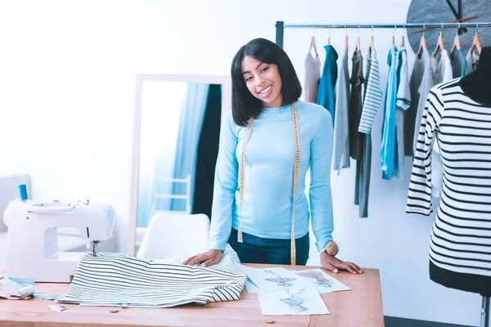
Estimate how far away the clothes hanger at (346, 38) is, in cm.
301.5
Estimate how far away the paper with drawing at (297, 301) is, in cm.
153.9
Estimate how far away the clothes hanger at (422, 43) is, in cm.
292.4
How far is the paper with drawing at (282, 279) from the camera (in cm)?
174.1
